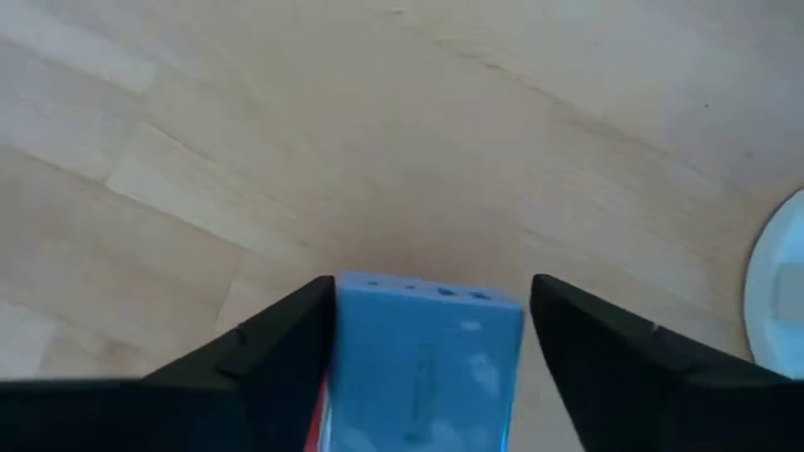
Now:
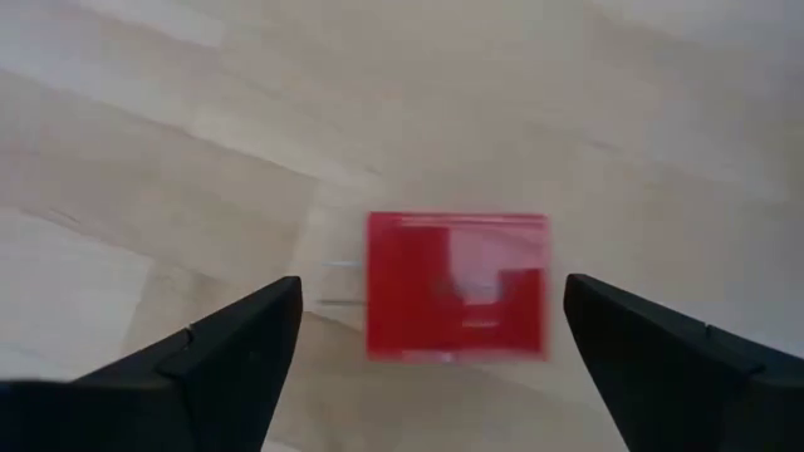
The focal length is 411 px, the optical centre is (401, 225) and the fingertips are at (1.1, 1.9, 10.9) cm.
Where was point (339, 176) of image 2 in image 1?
[269, 246]
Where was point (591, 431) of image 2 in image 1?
out of view
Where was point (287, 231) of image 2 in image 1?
[210, 301]
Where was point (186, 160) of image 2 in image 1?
[102, 217]
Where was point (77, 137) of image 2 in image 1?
out of view
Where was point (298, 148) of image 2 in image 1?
[226, 214]
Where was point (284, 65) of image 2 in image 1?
[217, 121]
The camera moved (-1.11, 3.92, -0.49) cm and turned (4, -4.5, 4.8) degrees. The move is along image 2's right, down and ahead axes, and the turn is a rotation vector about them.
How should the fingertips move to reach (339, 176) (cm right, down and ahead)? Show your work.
In image 1: (269, 246)
Lens distortion: small
Corrected for the turn = (269, 246) rotated by (-4, 4.5, -4.8) degrees = (306, 284)
Parallax in y = 284 - 176 = 108 px
Pixels from centre = 284 - 225 = 59 px
Depth = (focal length * move down - pixels from centre * move ahead) / parallax = (411 * 3.92 - 59 * (-0.49)) / 108 = (1611.12 - (-28.91)) / 108 = 1640.03 / 108 = 15.2 cm
Right of the camera = (x - centre x) * depth / focal length = (339 - 401) * 15.2 / 411 = -2.3 cm
Down from the camera = (y - centre y) * depth / focal length = (176 - 225) * 15.2 / 411 = -1.8 cm
From the fingertips = (right, down, depth) - fingertips = (-2.3, -1.8, 15.2) - (1.1, 1.9, 10.9) = (-3.4, -3.7, 4.3) cm
Would closing now pinch that exact spot? no
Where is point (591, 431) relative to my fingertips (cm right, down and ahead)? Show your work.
In image 1: out of view, so can't triangulate
Depth by eye ≈ 14.6 cm
Right of the camera = (x - centre x) * depth / focal length = (591 - 401) * 14.6 / 411 = 6.7 cm
Down from the camera = (y - centre y) * depth / focal length = (431 - 225) * 14.6 / 411 = 7.3 cm
From the fingertips = (right, down, depth) - fingertips = (6.7, 7.3, 14.6) - (1.1, 1.9, 10.9) = (5.6, 5.4, 3.7) cm
Would closing now pinch that exact spot? no
